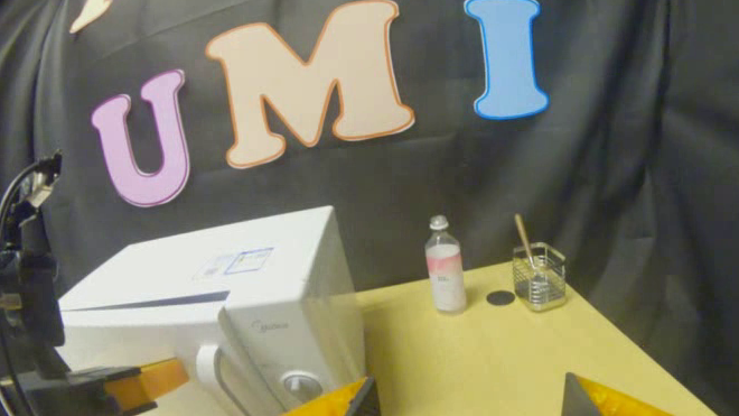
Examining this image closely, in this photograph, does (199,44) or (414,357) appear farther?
(199,44)

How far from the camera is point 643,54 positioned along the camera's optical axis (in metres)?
0.559

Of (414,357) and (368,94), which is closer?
(414,357)

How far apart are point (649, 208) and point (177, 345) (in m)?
0.985

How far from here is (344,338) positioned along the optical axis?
0.421 metres

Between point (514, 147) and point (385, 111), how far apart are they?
0.272 meters

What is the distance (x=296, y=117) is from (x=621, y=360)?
72.0cm

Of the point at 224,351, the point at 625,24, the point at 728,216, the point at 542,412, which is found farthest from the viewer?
the point at 625,24

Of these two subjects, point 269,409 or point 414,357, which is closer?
point 269,409

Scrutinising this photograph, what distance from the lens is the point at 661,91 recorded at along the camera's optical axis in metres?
0.574

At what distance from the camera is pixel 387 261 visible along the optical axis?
0.736 meters

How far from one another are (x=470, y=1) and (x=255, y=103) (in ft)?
1.506

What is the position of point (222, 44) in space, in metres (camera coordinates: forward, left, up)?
(0.596, 0.318, 0.366)

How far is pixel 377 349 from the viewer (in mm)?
559

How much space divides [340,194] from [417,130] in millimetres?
200

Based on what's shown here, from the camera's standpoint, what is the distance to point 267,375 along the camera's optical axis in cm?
32.8

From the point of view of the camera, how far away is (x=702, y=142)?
1.621 feet

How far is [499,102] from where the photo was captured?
0.635 meters

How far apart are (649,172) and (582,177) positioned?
206mm

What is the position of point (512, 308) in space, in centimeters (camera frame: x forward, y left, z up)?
(58.3, -25.4, -20.9)

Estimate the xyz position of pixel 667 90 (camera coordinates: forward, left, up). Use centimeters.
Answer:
(56.3, -65.5, 34.2)

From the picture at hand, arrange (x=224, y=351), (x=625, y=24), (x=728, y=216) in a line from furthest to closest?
(x=625, y=24)
(x=728, y=216)
(x=224, y=351)

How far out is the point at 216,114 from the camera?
2.095 ft
